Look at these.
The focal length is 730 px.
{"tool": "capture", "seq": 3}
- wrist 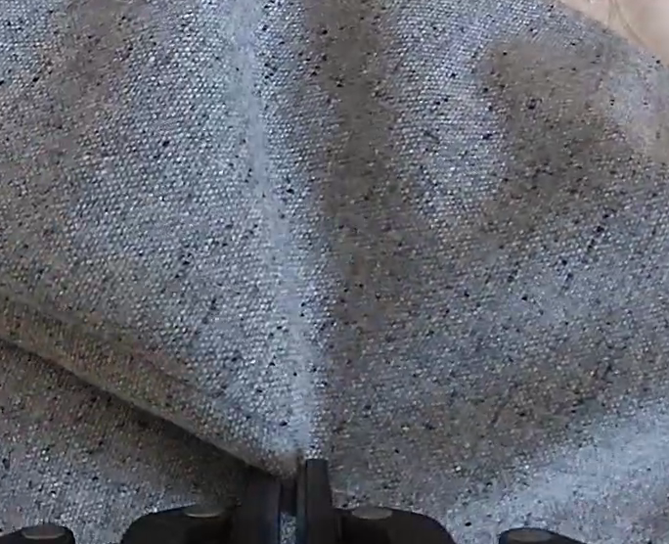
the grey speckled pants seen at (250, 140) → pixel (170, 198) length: 2.2 centimeters
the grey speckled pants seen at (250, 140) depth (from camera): 15.4 centimeters
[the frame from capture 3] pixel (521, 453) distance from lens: 15.0 centimeters
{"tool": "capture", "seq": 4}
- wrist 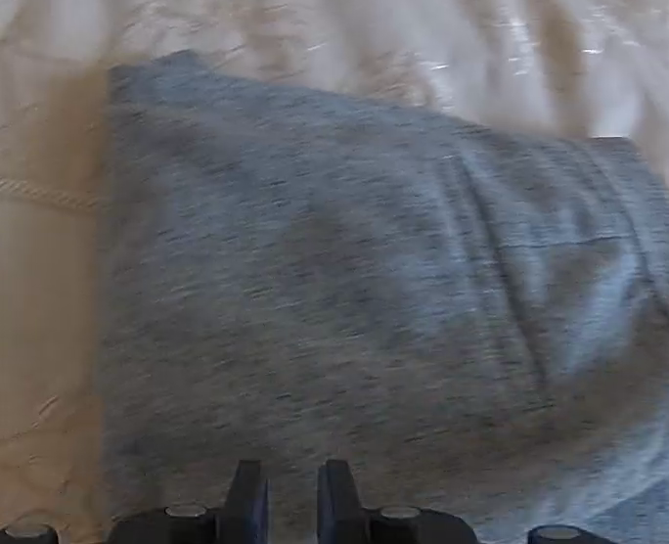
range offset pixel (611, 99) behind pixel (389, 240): 10.7 centimeters
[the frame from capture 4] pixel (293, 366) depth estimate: 25.2 centimeters
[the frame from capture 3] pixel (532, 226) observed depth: 15.4 centimeters
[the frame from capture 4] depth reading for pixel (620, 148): 35.6 centimeters
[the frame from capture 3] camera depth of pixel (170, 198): 14.5 centimeters
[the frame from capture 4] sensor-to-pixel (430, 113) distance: 32.9 centimeters
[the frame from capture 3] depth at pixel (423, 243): 15.4 centimeters
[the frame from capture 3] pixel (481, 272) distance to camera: 15.2 centimeters
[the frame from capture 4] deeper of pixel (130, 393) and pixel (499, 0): Pixel (499, 0)
